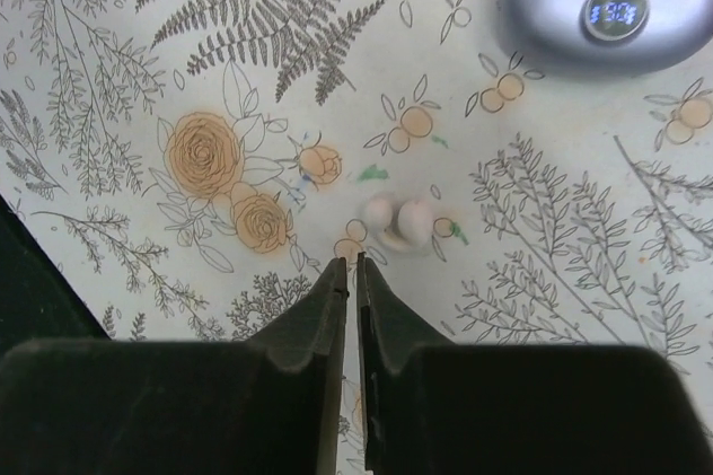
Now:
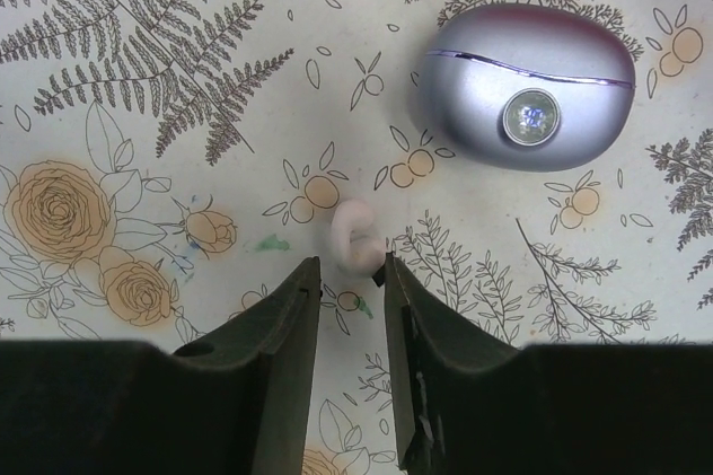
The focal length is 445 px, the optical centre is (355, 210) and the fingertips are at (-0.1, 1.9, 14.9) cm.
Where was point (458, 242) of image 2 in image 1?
[552, 163]
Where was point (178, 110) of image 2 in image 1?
[293, 59]
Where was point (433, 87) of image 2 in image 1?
out of view
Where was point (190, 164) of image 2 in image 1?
[302, 105]
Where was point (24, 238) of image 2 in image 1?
[177, 178]
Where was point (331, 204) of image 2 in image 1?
[425, 133]
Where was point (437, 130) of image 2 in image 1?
[523, 46]
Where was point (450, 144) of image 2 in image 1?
[537, 60]
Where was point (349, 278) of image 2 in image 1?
[443, 205]
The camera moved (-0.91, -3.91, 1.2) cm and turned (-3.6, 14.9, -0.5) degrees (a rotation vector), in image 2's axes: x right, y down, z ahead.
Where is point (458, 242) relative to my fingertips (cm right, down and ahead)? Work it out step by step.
In image 1: (552, 163)
Lens distortion: small
With the camera's turn undone = (552, 163) rotated by (3.6, -14.9, 0.5) degrees = (427, 140)
Shift in y = 140 - 242 = -102 px
Pixels from centre = 140 - 210 = -70 px
Depth = (focal length · move down - pixels from centre · move ahead) / shift = (445 · (-3.91) - (-70) · 1.2) / (-102) = (-1739.95 - (-84)) / (-102) = -1655.95 / (-102) = 16.2 cm
Right of the camera = (x - centre x) · depth / focal length = (458 - 355) · 16.2 / 445 = 3.7 cm
Down from the camera = (y - centre y) · depth / focal length = (242 - 210) · 16.2 / 445 = 1.2 cm
From the fingertips = (right, down, depth) - fingertips = (3.7, 1.2, 16.2) - (-0.1, 1.9, 14.9) = (3.8, -0.7, 1.3) cm
Between the fingers? maybe
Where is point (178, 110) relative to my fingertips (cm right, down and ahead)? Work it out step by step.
In image 1: (293, 59)
Lens distortion: small
With the camera's turn undone = (293, 59) rotated by (3.6, -14.9, 0.5) degrees = (166, 13)
Shift in y = 13 - 110 = -97 px
Pixels from centre = 13 - 210 = -197 px
Depth = (focal length · move down - pixels from centre · move ahead) / shift = (445 · (-3.91) - (-197) · 1.2) / (-97) = (-1739.95 - (-236.4)) / (-97) = -1503.55 / (-97) = 15.5 cm
Right of the camera = (x - centre x) · depth / focal length = (178 - 355) · 15.5 / 445 = -6.2 cm
Down from the camera = (y - centre y) · depth / focal length = (110 - 210) · 15.5 / 445 = -3.5 cm
From the fingertips = (right, down, depth) - fingertips = (-6.2, -3.5, 15.5) - (-0.1, 1.9, 14.9) = (-6.1, -5.4, 0.6) cm
Between the fingers? no
